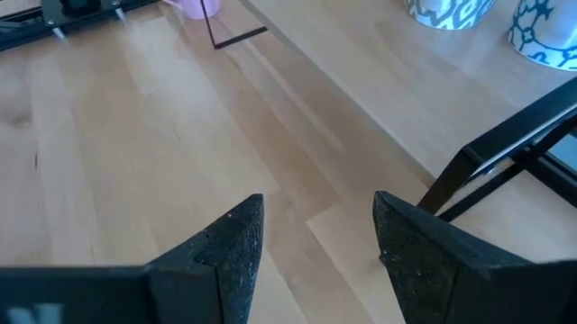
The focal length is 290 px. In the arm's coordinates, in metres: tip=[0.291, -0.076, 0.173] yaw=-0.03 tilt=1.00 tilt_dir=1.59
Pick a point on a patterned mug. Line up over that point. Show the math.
Patterned mug: at (453, 14)
Going straight down, the gripper lands at: (316, 308)
Gap right in the picture ≈ 0.117 m
Gap up in the picture ≈ 0.178 m
Picture right, in the arm's axes = (cos(yaw), sin(yaw)) = (cos(-0.03), sin(-0.03)) = (1.000, -0.030)
Picture up, in the arm's axes = (-sin(yaw), cos(yaw)) = (0.030, 1.000)
Move = gap right × picture right + gap up × picture up = 0.117 × (1.000, -0.030) + 0.178 × (0.030, 1.000) = (0.122, 0.174) m
New position = tip + move = (0.291, -0.076) + (0.122, 0.174) = (0.413, 0.098) m
Distance to move = √(0.122² + 0.174²) = 0.213 m
Lined up before the move (within 0.02 m)? 0.213 ≥ 0.02, so no
